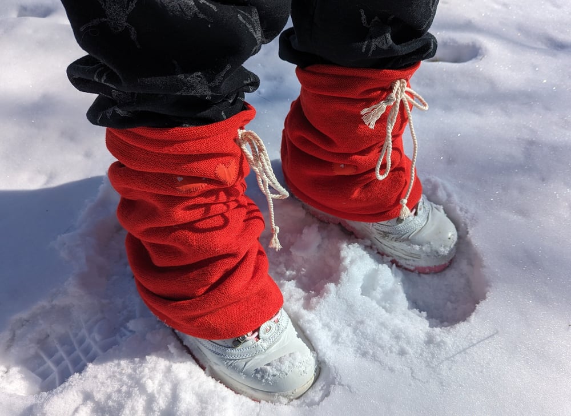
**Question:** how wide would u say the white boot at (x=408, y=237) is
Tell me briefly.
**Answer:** The width of the white boot at (x=408, y=237) is 10.4 centimeters.

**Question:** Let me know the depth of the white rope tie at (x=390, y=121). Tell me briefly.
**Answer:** The camera is separated from the white rope tie at (x=390, y=121) by 69.2 centimeters.

